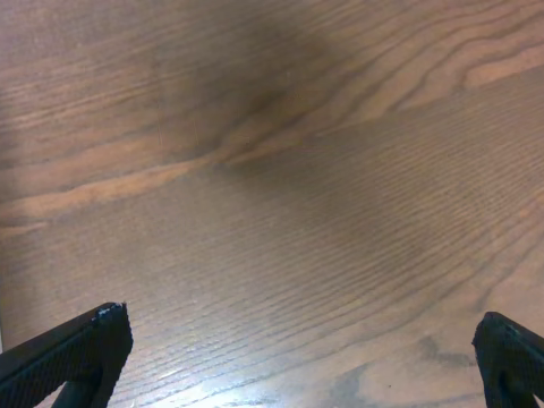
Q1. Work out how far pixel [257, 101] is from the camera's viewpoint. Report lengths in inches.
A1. I'd say 12.0in.

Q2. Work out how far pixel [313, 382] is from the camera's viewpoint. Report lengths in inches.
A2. I'd say 10.7in.

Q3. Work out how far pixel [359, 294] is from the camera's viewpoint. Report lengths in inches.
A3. I'd say 11.2in.

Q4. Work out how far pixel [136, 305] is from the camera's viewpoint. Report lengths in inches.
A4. I'd say 10.9in.

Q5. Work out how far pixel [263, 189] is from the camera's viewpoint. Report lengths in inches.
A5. I'd say 11.6in.

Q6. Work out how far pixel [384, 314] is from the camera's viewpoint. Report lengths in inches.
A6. I'd say 11.1in.

